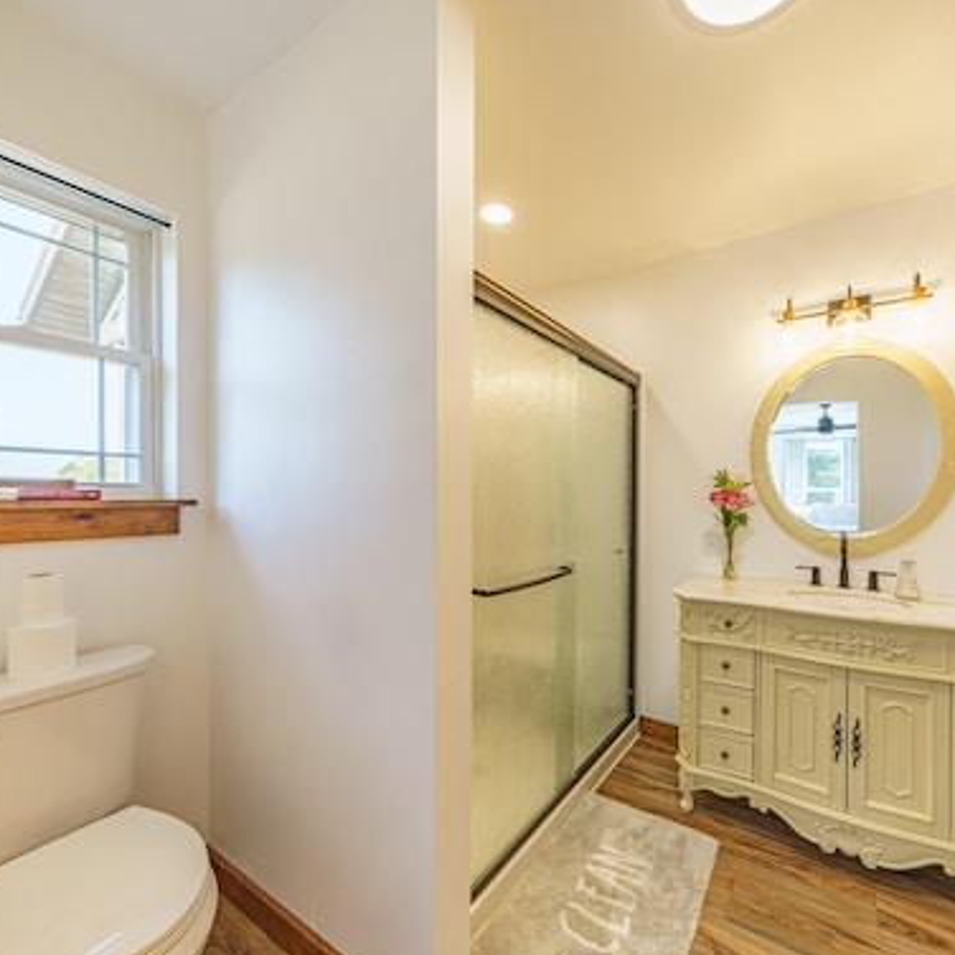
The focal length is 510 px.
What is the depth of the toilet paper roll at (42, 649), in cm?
119.0
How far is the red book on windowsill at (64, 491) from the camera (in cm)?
133.1
